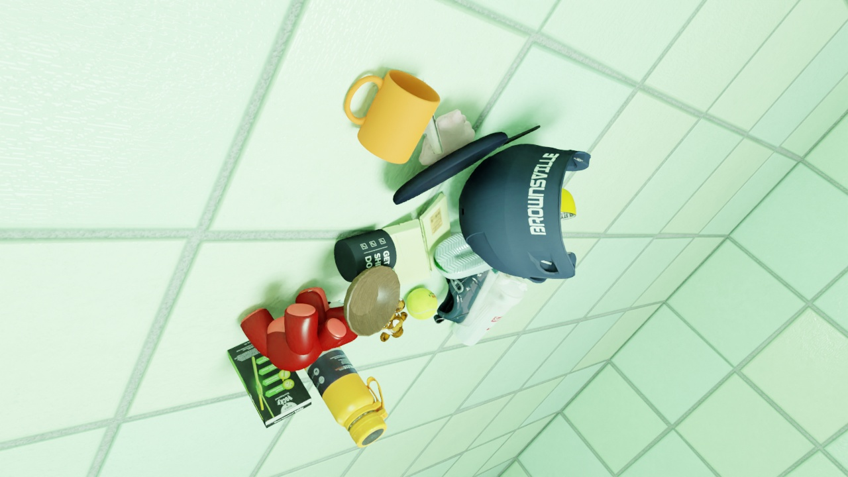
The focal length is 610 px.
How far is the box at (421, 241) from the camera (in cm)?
111.2
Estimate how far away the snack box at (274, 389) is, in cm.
100.7
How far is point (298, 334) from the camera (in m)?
0.944
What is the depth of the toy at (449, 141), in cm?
91.2
